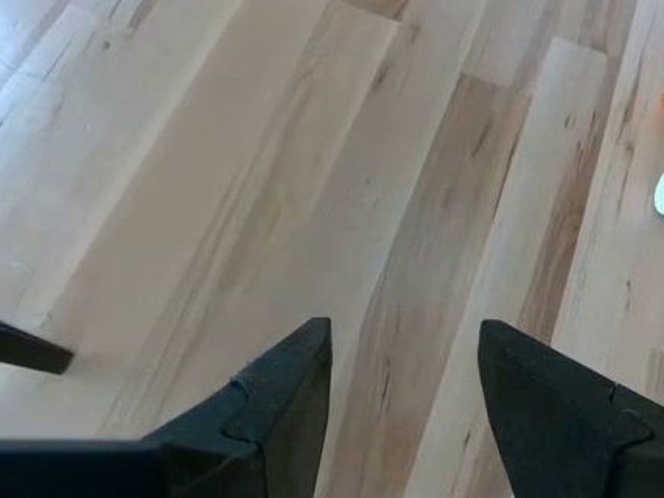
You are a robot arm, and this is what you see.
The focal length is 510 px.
Q1. camera to pixel column 84, row 148 distance pls
Give it in centimeters. Answer in JSON.
A1. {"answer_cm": 26.7}

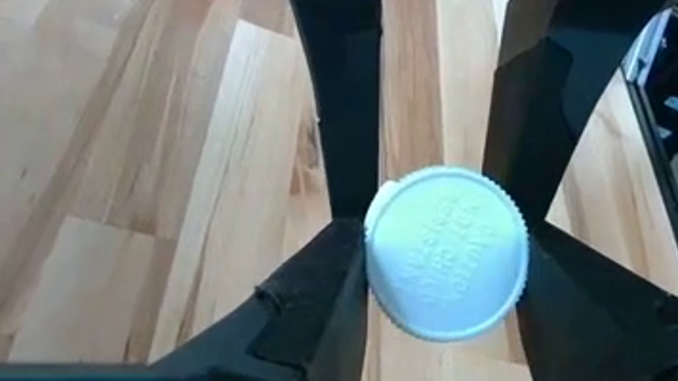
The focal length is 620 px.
Q2. camera to pixel column 677, row 216 distance pls
Give it in centimeters. Answer in JSON.
A2. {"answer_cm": 41.4}

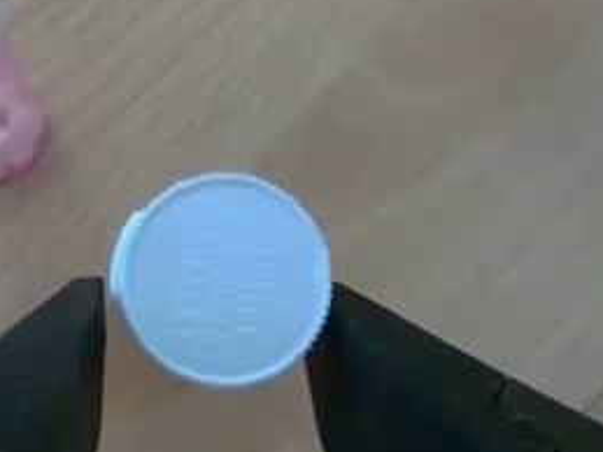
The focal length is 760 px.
Q3. camera to pixel column 273, row 373 distance pls
Give it in centimeters. Answer in JSON.
A3. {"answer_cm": 9.2}

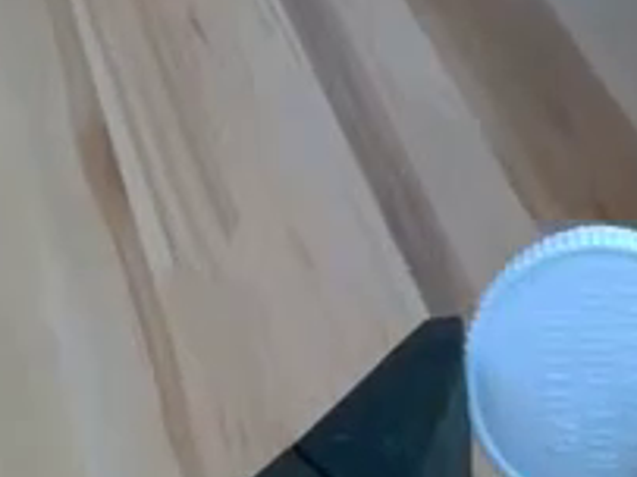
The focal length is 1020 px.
Q4. camera to pixel column 465, row 167 distance pls
Give it in centimeters. Answer in JSON.
A4. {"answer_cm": 34.1}

